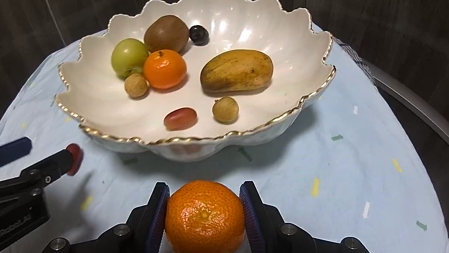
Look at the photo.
- If depth is the z coordinate along the optical axis, pointing away from the lens, is the depth of the dark cherry at (197, 32) lower than that of the large orange at (205, 215)?
- No
- If you stood in front of the camera facing into its lens, which hand would be on the side of the white scalloped bowl at (126, 124): right or left?
- Right
